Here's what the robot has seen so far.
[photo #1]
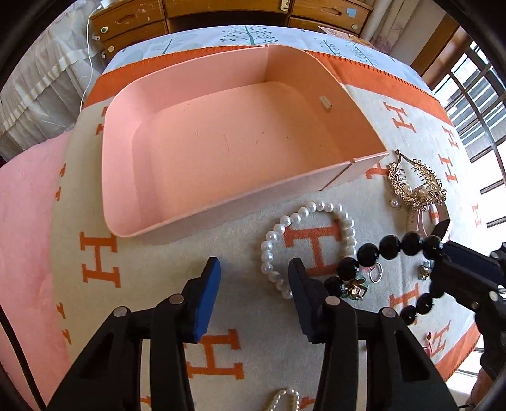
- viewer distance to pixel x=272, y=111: 6.1 in.
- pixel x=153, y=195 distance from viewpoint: 5.2 in.
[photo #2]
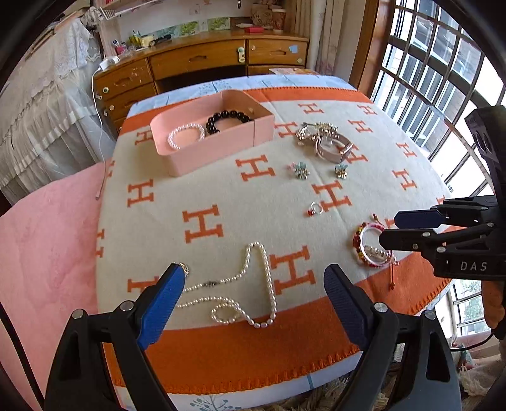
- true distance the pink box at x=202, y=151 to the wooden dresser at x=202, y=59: 33.9 in.
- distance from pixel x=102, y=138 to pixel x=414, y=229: 54.9 in.
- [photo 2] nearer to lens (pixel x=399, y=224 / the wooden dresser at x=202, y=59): Pixel x=399, y=224.
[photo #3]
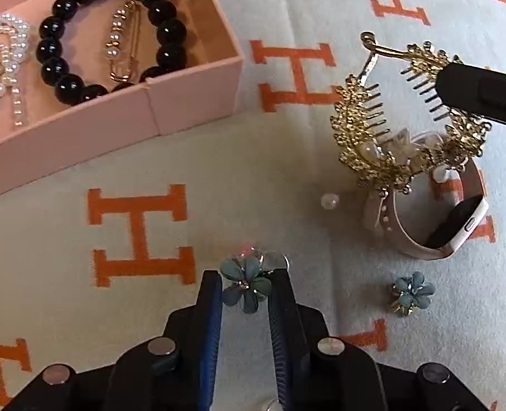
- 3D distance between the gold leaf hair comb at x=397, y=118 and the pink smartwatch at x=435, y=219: 2.3 in.
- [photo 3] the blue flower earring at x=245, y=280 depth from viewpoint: 4.9 in.
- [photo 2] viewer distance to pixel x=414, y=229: 4.5 in.
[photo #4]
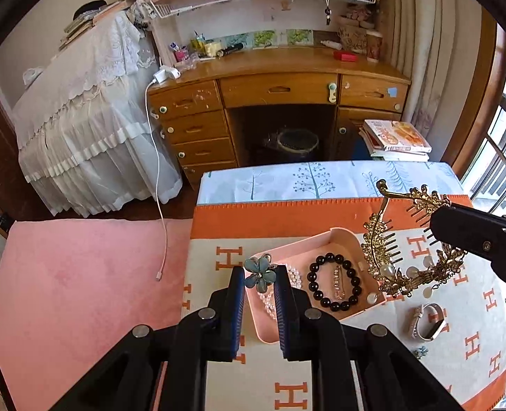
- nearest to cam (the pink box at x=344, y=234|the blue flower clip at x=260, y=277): The blue flower clip.
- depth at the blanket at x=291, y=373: 9.0 in.
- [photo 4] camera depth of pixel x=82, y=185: 44.3 in.
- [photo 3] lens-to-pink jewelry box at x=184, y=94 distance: 4.9 in.
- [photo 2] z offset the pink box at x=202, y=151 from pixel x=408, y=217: 3.9 in.
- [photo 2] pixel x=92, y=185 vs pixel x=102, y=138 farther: Pixel x=102, y=138.
